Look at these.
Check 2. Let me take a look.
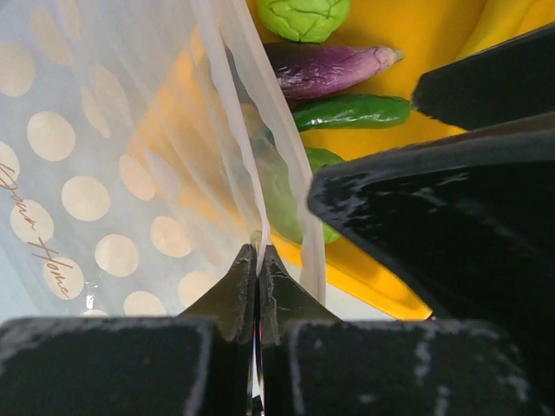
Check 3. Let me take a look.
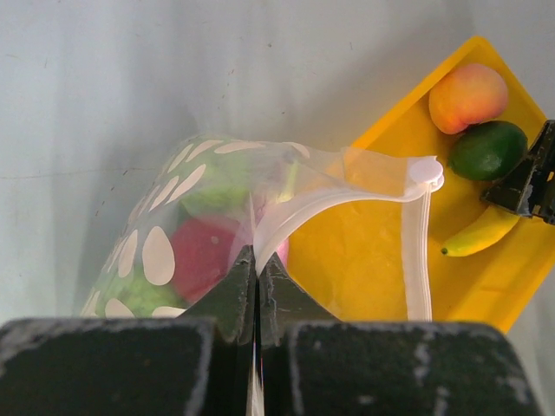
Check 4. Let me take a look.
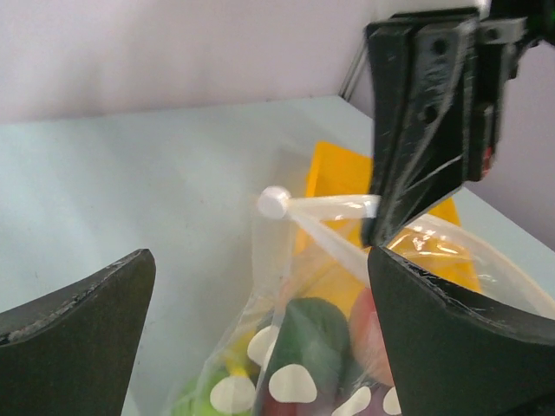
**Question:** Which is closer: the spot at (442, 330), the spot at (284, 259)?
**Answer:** The spot at (442, 330).

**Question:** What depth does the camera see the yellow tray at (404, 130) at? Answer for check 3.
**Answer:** Approx. 45.5 cm.

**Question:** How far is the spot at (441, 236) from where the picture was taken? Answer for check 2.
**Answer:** Approx. 6.9 cm.

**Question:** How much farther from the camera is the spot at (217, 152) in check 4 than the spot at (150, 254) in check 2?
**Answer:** 37.0 cm.

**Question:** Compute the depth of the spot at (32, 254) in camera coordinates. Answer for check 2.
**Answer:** Approx. 25.7 cm.

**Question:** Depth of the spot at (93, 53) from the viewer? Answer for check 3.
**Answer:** Approx. 35.6 cm.

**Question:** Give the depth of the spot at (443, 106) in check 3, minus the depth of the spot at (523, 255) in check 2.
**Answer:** 38.4 cm.

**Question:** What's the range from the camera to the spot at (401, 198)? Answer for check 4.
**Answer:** Approx. 21.5 cm.

